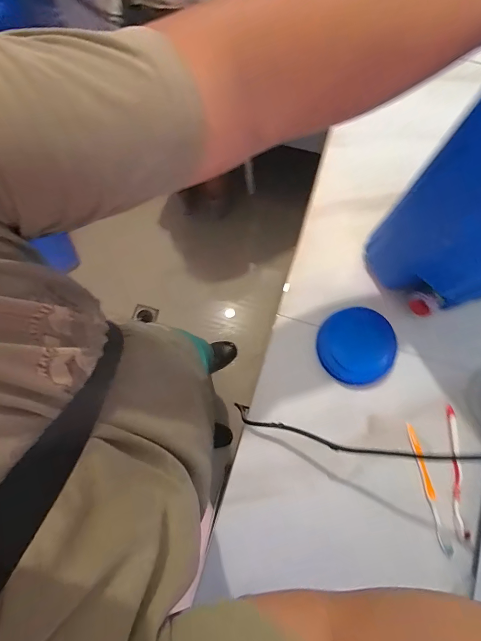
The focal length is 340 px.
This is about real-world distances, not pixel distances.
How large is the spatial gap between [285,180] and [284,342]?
38.33 inches

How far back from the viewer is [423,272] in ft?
1.50

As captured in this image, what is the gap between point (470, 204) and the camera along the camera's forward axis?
1.201 feet

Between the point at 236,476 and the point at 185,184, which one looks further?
the point at 236,476

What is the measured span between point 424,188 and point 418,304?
188mm

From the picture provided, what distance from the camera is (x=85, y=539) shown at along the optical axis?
217mm

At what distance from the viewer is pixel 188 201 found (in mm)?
1461

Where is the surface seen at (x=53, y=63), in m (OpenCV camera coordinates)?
(-0.098, -0.134, 0.179)

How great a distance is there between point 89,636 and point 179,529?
4.42 inches

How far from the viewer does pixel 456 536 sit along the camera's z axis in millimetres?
490

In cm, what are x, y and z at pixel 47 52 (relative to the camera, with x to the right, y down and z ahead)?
(-10.1, -14.0, 18.0)

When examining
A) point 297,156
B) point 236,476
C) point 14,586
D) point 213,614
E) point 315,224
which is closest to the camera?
point 14,586

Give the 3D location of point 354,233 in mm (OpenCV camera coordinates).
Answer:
(201, -153, 607)

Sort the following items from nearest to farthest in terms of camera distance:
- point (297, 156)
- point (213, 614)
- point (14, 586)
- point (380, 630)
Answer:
point (14, 586) < point (380, 630) < point (213, 614) < point (297, 156)

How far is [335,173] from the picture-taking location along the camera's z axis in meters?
0.62

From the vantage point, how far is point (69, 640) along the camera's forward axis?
176mm

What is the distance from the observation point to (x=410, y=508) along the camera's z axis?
0.49 m

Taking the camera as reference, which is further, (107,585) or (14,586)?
(107,585)

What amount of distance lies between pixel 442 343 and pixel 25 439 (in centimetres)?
57.9

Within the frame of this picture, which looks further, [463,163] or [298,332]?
[298,332]

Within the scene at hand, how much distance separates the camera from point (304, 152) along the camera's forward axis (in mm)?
1229

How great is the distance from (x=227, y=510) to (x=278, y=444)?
12.0 centimetres

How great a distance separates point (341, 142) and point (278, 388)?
457 mm
